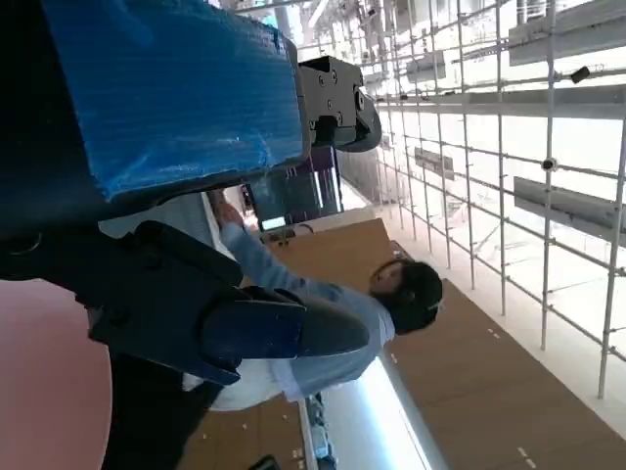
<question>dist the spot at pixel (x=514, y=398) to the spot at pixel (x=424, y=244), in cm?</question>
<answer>260.5cm</answer>
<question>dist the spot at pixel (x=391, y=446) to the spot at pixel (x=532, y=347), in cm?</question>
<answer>136.0cm</answer>
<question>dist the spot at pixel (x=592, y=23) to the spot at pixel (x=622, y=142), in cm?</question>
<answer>72.9cm</answer>
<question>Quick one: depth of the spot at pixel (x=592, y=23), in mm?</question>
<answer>2263mm</answer>
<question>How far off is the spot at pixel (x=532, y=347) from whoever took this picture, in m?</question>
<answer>2.934m</answer>
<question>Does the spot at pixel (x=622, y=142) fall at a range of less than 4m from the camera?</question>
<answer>yes</answer>
